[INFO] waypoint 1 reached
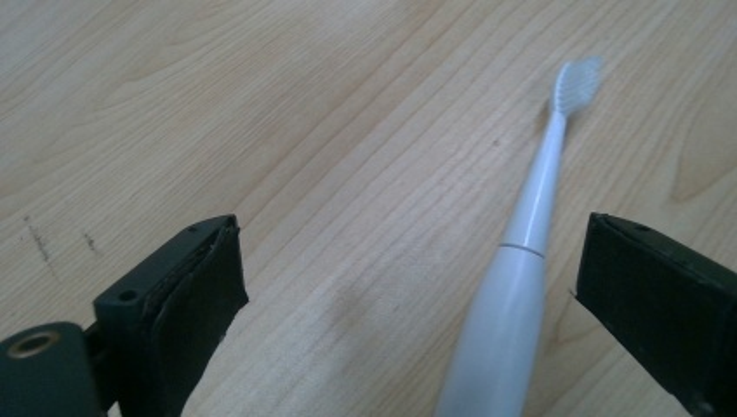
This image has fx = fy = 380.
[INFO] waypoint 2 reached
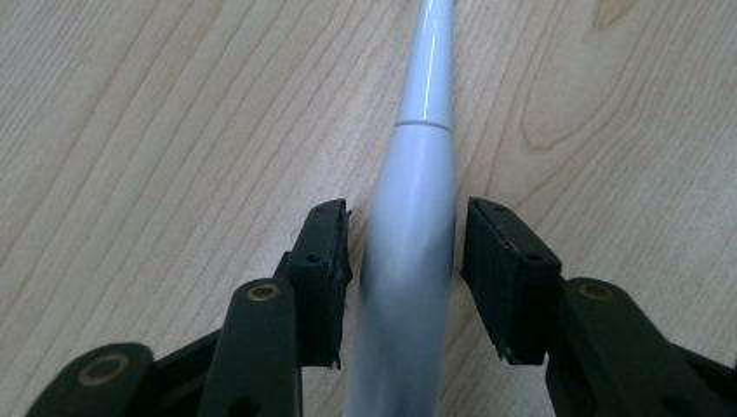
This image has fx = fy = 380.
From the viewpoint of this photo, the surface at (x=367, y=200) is 0.118 m away.
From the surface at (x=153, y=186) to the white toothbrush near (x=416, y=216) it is 0.091 m.
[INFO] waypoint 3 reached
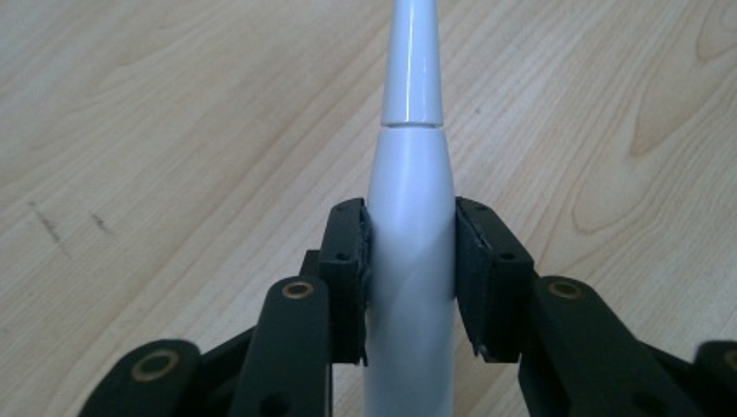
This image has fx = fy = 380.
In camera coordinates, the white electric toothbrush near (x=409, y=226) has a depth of 0.091 m.
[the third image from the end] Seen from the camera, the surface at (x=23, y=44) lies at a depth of 0.225 m.
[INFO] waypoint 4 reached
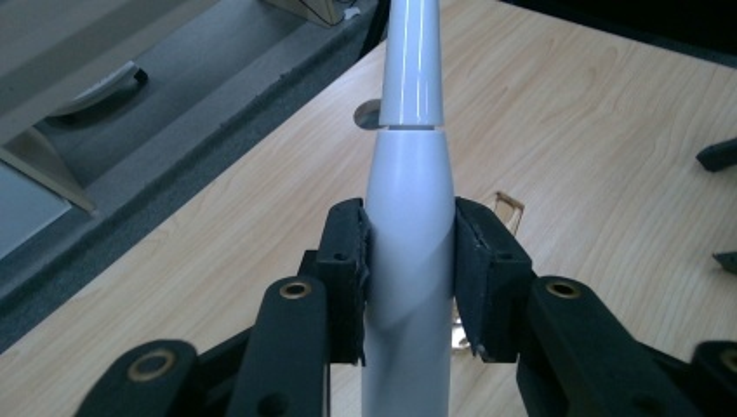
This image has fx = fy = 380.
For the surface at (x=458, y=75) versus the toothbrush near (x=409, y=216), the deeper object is the surface at (x=458, y=75).
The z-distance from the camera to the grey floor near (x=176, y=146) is 1.378 m.
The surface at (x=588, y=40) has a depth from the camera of 0.429 m.
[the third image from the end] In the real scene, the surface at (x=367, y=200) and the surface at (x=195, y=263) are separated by 0.059 m, point to point.
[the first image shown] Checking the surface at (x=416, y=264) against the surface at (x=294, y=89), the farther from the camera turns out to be the surface at (x=294, y=89).
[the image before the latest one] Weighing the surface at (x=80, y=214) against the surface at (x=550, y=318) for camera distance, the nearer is the surface at (x=550, y=318).
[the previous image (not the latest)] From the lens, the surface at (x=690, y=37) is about 0.173 m away.
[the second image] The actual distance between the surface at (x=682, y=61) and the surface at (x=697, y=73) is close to 0.006 m.
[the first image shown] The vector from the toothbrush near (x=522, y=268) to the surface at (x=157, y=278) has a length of 0.113 m.
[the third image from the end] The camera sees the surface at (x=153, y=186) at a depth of 0.125 m.
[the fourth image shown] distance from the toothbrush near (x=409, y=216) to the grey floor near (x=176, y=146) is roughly 1.491 m
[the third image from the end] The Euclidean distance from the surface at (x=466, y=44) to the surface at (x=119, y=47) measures 0.118 m.
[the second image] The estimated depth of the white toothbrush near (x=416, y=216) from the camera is 0.088 m.
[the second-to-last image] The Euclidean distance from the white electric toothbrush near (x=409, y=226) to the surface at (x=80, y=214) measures 0.181 m.
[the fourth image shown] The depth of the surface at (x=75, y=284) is 1.143 m.
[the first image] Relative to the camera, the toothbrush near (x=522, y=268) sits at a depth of 0.132 m.
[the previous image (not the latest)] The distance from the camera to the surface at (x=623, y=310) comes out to 0.148 m.
